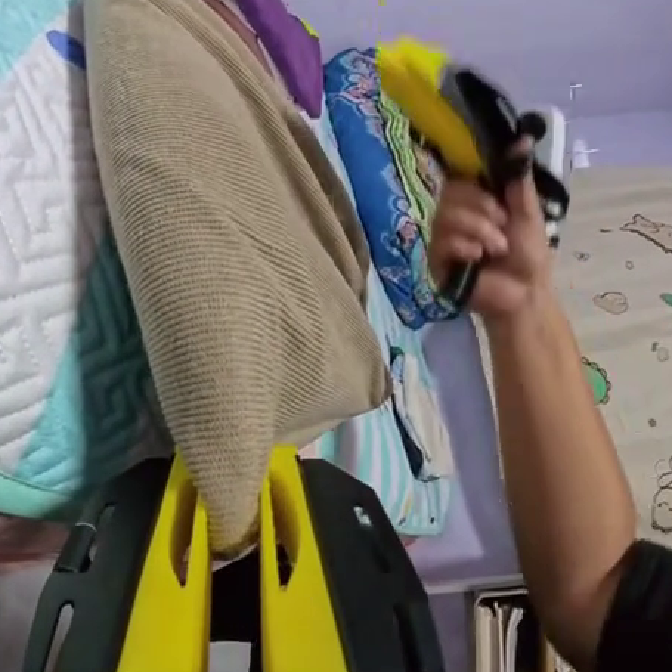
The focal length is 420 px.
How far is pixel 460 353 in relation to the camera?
1.546 meters

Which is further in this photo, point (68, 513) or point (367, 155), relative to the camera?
point (367, 155)

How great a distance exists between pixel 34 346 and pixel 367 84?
162.8cm

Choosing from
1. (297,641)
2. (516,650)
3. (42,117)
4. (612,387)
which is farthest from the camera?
(612,387)

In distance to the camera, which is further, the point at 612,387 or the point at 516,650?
the point at 612,387

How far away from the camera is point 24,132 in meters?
0.137

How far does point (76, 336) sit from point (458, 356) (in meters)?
1.500

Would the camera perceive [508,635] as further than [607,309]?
No

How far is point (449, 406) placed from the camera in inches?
58.19

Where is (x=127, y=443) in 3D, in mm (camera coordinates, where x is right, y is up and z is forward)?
(-105, -52, 187)

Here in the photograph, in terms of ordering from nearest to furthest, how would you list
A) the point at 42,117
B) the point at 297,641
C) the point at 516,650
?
the point at 297,641
the point at 42,117
the point at 516,650

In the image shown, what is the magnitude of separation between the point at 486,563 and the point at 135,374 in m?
1.387

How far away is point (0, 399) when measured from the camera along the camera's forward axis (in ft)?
0.402

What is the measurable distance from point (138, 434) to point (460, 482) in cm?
135.3

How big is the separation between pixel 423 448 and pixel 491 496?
1.599 feet

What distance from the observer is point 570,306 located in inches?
54.64

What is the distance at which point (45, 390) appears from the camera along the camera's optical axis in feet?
0.465

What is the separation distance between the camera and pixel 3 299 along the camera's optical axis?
4.84 inches

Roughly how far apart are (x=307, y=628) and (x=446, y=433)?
1350 millimetres

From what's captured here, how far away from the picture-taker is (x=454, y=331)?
62.88 inches

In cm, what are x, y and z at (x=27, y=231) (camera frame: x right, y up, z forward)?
(-11.7, 4.9, 13.4)

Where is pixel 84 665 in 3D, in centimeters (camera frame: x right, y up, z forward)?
(-4.0, -5.3, 4.4)

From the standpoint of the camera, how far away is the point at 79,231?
6.27 inches
